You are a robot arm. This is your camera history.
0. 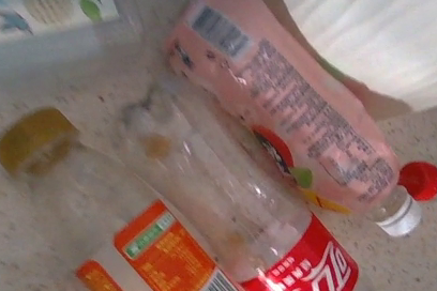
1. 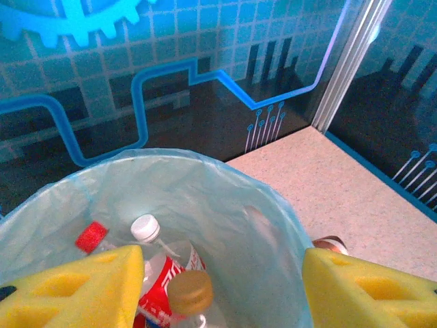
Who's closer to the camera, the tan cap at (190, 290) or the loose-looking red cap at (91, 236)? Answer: the tan cap
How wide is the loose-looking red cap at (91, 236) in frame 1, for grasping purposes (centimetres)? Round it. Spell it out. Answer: two centimetres
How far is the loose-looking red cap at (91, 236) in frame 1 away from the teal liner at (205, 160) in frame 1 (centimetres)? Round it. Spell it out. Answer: fourteen centimetres
